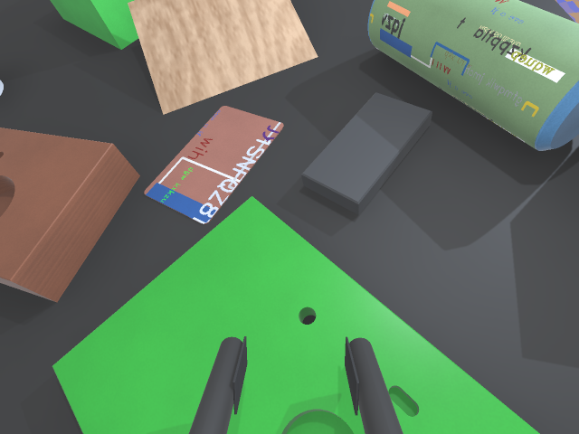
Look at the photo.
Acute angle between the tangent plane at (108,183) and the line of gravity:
0°
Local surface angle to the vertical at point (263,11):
71°
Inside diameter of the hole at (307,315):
8 mm
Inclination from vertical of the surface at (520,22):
79°
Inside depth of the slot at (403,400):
5 mm
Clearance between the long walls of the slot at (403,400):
5 mm
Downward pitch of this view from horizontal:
56°
